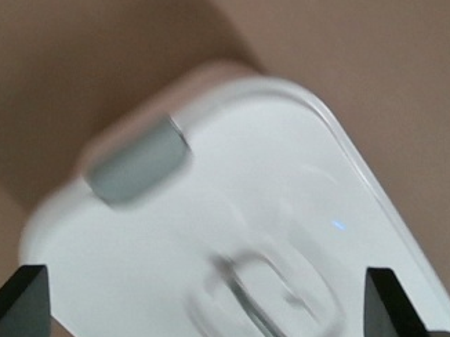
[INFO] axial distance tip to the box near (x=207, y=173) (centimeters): 18
